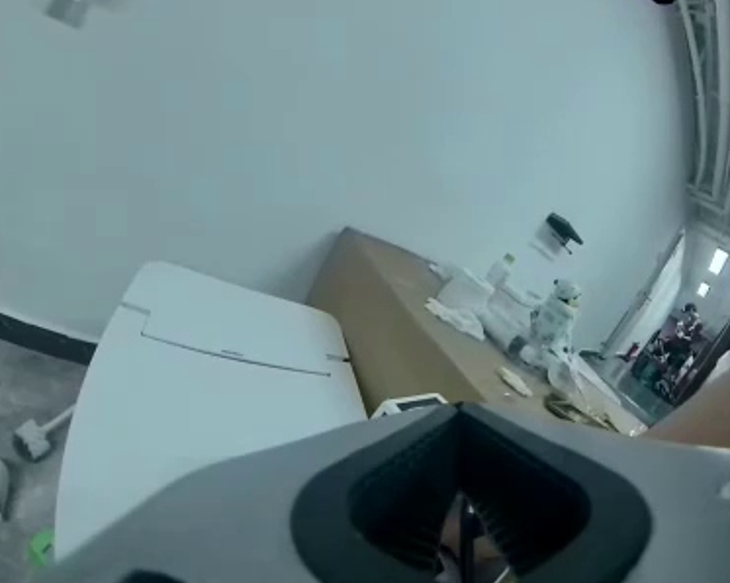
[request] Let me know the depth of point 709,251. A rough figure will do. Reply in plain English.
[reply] Roughly 229 centimetres from the viewpoint.
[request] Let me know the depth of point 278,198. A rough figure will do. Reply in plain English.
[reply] Roughly 74 centimetres from the viewpoint.
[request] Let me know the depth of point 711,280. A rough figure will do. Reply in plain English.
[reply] Roughly 250 centimetres from the viewpoint.
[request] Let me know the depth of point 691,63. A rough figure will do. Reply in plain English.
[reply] Roughly 78 centimetres from the viewpoint.
